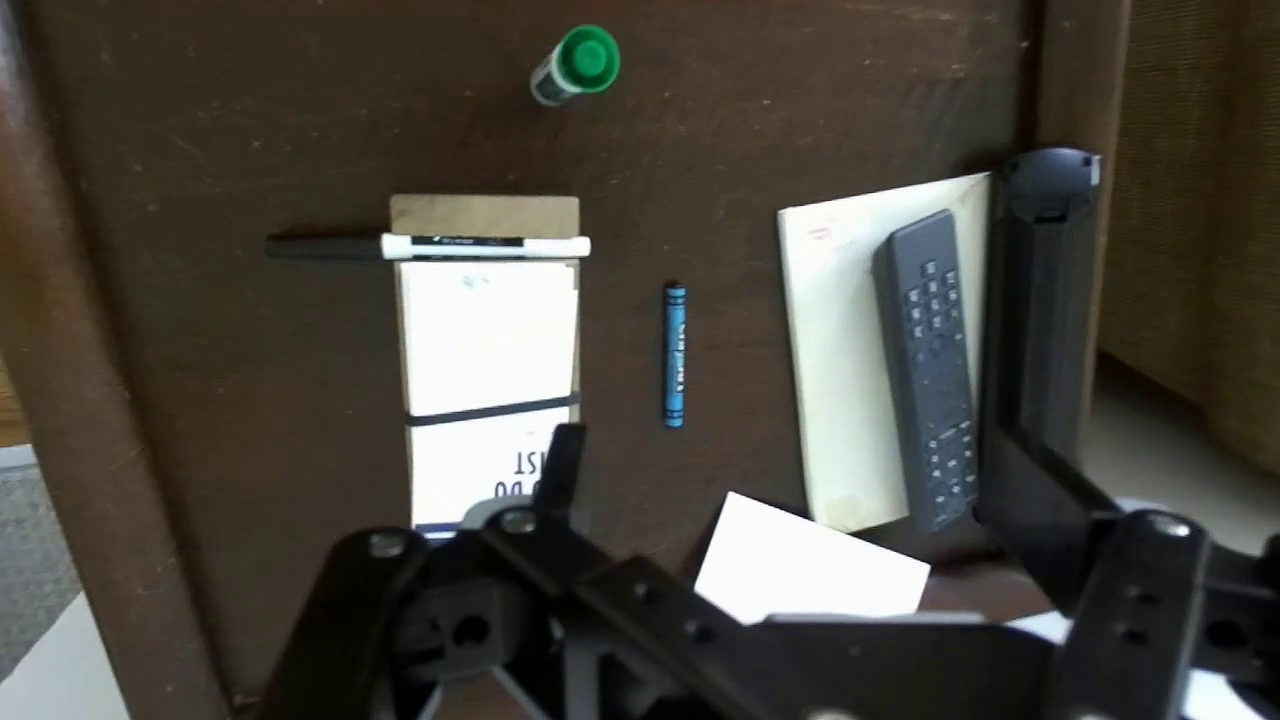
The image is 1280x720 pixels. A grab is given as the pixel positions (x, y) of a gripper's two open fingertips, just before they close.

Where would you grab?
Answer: [[390, 333], [585, 334]]

